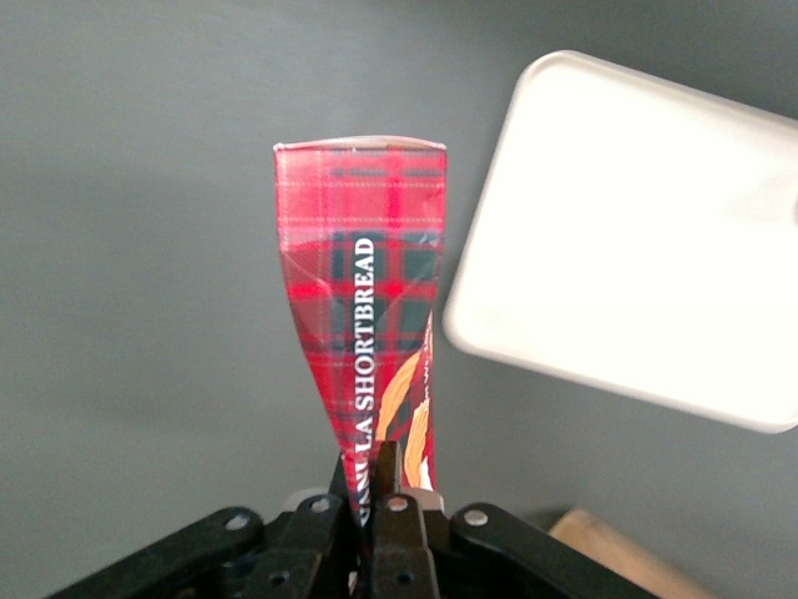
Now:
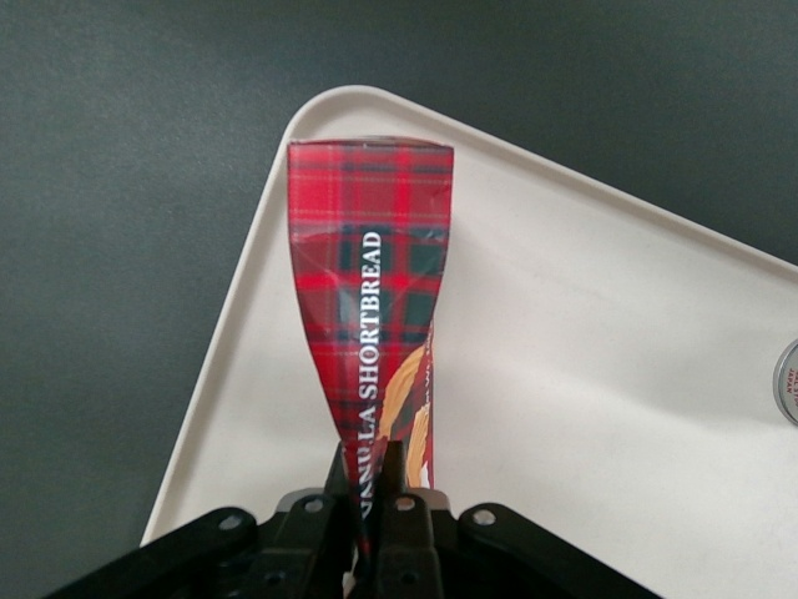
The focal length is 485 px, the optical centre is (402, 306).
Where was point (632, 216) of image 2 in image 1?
[708, 112]
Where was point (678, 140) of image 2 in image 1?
[742, 60]
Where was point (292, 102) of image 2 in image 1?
[515, 64]
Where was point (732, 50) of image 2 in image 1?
out of view
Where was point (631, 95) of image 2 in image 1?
[713, 35]
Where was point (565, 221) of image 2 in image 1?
[666, 118]
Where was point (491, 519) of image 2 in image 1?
on the gripper
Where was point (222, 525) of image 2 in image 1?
on the gripper
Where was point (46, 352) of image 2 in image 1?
hidden
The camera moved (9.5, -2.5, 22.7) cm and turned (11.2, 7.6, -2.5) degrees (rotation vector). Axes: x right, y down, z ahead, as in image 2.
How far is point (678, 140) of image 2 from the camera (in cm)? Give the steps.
Match in image 1: (742, 60)
Lens distortion: small
Without the rotation = (742, 60) rotated by (-11.2, -7.6, 2.5) degrees = (642, 194)
Parallax in y = 194 − 140 = 54 px
Pixels from centre = 194 − 306 = -112 px
Depth = (focal length × move down − pixels from centre × move ahead) / parallax = (485 × (-2.5) − (-112) × 22.7) / 54 = (-1212.5 − (-2542.4)) / 54 = 1329.9 / 54 = 24.6 cm
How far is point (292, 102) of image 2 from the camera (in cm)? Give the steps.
Match in image 1: (515, 64)
Lens distortion: small
Without the rotation = (515, 64) rotated by (-11.2, -7.6, 2.5) degrees = (451, 180)
Parallax in x = 451 − 292 = 159 px
Pixels from centre = 451 − 402 = 49 px
Depth = (focal length × move right − pixels from centre × move ahead) / parallax = (485 × 9.5 − 49 × 22.7) / 159 = (4607.5 − 1112.3) / 159 = 3495.2 / 159 = 22.0 cm
